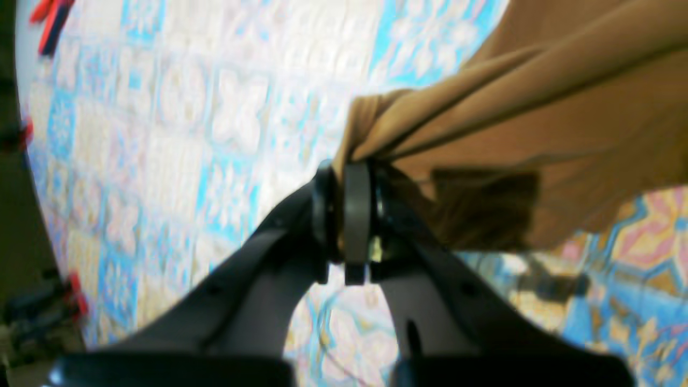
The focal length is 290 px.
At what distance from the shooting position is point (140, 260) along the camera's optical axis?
0.396 m

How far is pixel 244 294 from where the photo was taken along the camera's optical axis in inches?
2.42

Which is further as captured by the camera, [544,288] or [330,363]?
[330,363]

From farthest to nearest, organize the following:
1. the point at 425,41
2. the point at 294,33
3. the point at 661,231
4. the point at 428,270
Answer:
the point at 294,33
the point at 425,41
the point at 661,231
the point at 428,270

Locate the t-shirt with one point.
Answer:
[537,108]

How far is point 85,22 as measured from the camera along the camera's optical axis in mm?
447

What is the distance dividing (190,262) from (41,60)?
50.2 cm

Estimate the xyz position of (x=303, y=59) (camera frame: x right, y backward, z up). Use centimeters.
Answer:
(-4.3, -27.5, 12.9)

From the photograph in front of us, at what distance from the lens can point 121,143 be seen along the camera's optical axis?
16.00 inches

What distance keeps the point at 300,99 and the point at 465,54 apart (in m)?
0.147

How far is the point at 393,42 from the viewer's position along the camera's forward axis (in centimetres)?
23.7

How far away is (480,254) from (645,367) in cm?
11.4

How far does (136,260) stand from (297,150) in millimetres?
302

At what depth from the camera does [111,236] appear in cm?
42.4

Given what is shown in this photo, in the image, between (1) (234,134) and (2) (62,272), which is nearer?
(1) (234,134)

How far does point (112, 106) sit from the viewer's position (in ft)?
1.361

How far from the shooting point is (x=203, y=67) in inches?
13.18

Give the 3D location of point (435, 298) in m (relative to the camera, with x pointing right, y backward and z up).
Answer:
(0.019, -0.065, -0.023)
